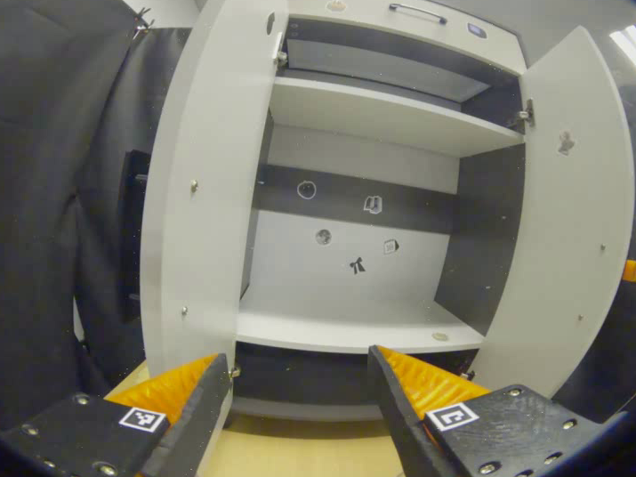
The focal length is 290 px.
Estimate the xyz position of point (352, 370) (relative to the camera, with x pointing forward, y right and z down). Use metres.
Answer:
(0.652, 0.095, 0.384)

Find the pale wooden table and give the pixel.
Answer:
[290,456]

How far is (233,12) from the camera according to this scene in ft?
0.460

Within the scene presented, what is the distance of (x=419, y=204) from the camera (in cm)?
68.7

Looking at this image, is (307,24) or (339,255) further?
(339,255)

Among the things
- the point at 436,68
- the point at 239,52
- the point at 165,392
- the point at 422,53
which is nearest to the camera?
the point at 165,392

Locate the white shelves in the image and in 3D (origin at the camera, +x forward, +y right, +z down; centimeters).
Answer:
(359,323), at (55.1, 8.7, 19.6)

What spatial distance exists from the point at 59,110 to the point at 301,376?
3.664 feet

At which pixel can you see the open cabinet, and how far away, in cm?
(379,118), 50.8 cm

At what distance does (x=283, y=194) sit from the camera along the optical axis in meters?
0.672

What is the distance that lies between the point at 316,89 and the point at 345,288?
52.8 cm

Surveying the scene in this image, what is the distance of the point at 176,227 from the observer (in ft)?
0.511

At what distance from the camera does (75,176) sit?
0.671m

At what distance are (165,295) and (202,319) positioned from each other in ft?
0.298

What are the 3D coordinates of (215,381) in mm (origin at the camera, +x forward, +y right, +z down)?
(123, -50, 85)

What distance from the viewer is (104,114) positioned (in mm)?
717

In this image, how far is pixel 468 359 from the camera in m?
0.495

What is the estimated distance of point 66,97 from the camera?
521 mm

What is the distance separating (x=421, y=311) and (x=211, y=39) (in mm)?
701

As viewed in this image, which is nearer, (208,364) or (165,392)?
(165,392)
